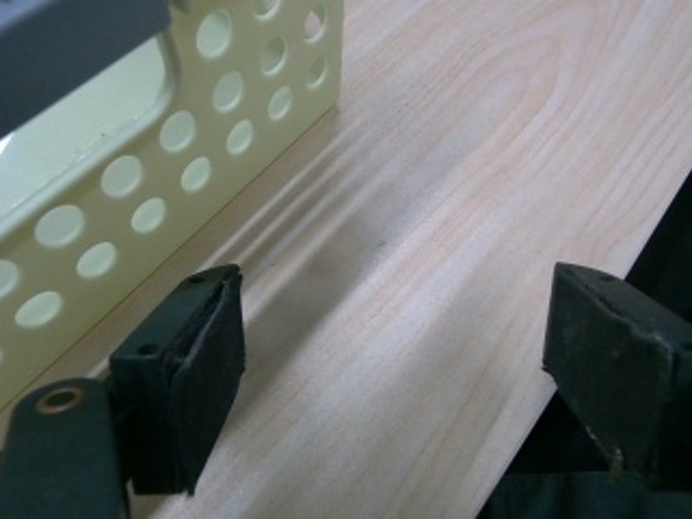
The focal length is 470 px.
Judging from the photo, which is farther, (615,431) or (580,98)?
(580,98)

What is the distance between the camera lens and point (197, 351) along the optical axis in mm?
70

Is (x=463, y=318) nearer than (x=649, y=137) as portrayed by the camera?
Yes

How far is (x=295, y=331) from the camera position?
12.3 centimetres

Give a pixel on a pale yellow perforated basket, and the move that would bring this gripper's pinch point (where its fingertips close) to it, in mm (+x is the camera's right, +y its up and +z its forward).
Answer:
[61, 217], offset (-66, 15, -25)

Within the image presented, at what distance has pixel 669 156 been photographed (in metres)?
0.15

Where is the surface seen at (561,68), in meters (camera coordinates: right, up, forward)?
(0.077, 0.068, 0.164)

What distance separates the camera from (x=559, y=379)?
0.09m

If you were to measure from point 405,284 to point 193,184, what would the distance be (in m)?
0.06

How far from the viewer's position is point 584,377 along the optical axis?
0.08m

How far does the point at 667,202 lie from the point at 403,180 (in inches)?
3.17

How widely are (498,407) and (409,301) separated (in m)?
0.03

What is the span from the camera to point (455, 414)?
0.373 ft

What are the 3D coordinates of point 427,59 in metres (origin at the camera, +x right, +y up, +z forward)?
(0.029, 0.071, 0.166)

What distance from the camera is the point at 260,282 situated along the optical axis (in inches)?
5.07

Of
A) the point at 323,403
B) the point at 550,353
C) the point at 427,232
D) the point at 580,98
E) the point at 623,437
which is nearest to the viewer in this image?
the point at 623,437

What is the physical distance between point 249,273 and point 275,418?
0.04 meters

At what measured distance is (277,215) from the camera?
13.8cm
